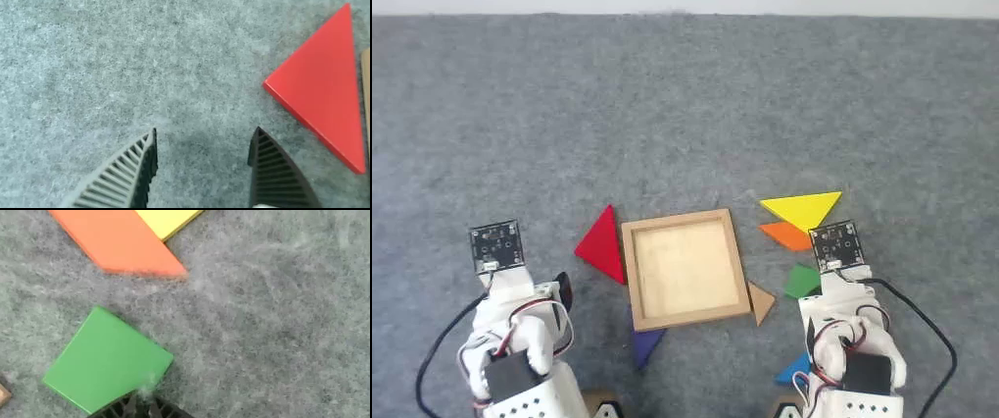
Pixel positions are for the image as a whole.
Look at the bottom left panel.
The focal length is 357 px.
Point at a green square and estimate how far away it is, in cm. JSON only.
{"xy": [109, 360], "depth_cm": 13.2}
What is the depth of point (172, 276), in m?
0.148
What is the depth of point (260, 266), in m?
0.158
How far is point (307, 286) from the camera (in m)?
0.160
